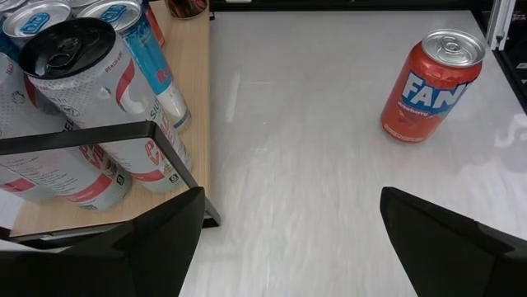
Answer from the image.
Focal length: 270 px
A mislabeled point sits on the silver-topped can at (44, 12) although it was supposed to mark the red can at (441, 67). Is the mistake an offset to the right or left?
left
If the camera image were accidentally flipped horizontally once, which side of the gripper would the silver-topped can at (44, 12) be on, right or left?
right
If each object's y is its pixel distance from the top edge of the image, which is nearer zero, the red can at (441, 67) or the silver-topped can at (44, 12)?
the silver-topped can
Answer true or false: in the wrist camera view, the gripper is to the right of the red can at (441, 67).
false
